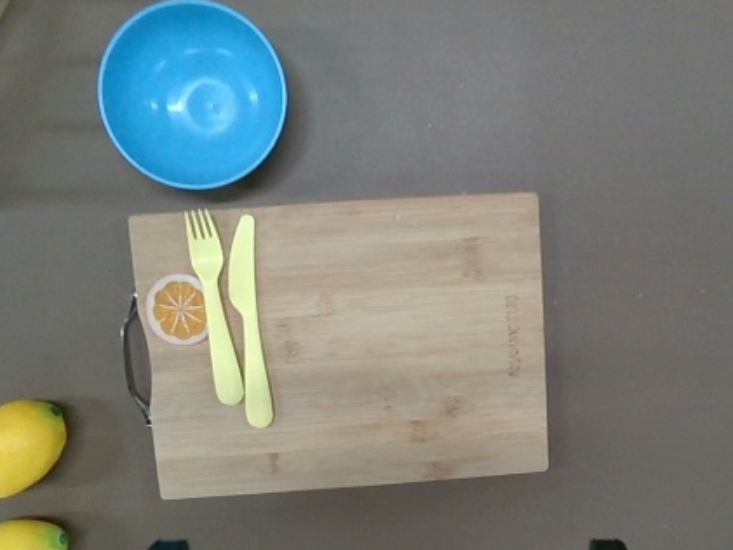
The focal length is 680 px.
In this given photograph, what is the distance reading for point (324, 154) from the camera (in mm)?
560

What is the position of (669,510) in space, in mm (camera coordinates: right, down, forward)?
(270, 211, 570)

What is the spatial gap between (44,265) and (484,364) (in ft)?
1.21

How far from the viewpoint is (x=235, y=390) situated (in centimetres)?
55.9

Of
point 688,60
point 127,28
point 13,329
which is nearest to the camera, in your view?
point 127,28

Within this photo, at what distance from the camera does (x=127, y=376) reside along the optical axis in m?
0.57

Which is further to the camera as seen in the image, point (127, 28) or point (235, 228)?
point (235, 228)

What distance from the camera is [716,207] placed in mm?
551

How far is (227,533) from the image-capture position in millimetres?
587

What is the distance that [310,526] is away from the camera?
58.3 cm

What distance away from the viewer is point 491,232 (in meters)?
0.55

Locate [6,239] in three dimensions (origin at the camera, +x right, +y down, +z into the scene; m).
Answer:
(-0.289, -0.028, 0.574)

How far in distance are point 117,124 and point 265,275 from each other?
155 millimetres

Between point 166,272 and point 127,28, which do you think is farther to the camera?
point 166,272

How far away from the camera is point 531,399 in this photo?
21.89 inches

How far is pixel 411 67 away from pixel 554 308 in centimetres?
23.3

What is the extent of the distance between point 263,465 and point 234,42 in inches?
13.28

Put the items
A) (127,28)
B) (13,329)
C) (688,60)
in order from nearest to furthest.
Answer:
(127,28) → (688,60) → (13,329)

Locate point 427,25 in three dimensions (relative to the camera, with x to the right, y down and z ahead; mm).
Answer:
(50, -202, 549)

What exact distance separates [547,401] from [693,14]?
13.63 inches

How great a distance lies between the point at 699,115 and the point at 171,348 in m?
0.48

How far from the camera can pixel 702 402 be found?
22.16 inches

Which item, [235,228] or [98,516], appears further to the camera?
[98,516]
